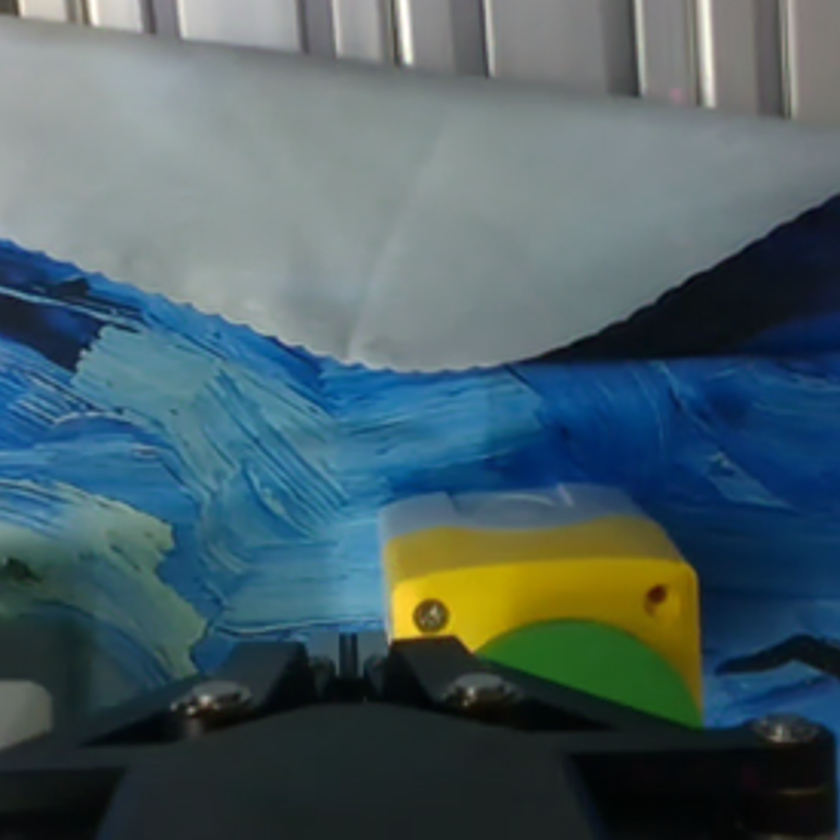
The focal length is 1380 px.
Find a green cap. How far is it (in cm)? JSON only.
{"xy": [578, 655], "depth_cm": 29.2}
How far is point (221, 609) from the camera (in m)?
0.372
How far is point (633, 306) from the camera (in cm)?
35.4
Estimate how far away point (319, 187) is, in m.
0.355
